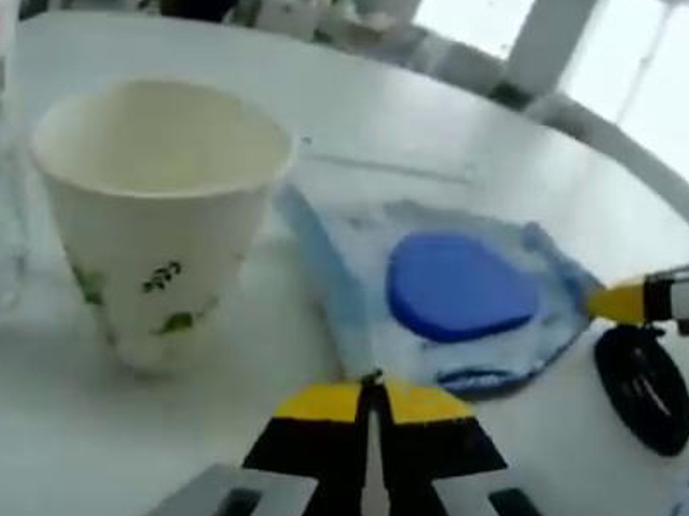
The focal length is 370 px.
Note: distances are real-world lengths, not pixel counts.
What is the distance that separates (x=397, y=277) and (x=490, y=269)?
0.217 feet

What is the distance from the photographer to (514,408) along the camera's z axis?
14.7 centimetres

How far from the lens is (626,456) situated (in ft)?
0.434

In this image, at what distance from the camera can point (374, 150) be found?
32.7 cm

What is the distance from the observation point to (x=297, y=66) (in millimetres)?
507

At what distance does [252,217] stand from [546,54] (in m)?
3.044

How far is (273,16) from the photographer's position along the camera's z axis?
230.8 cm

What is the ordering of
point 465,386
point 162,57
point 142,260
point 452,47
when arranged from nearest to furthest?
point 142,260 → point 465,386 → point 162,57 → point 452,47

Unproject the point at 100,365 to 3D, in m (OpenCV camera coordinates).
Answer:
(-0.085, 0.039, 0.103)

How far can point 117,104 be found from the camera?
0.296ft

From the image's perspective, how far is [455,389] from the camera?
0.465 feet

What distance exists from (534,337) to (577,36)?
2.859 m

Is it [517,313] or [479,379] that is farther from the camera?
[517,313]

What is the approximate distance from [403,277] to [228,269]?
0.099m

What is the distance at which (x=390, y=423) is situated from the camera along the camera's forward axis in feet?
0.289

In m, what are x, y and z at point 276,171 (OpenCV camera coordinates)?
(-0.017, -0.022, 0.089)

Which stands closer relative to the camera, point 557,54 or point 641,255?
point 641,255

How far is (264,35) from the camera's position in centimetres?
66.4

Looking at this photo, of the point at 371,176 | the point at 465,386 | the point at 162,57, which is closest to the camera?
the point at 465,386

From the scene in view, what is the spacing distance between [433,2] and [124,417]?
4.533 m

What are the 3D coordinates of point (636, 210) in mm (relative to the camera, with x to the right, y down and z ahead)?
(693, -97, 664)

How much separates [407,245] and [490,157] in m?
0.337
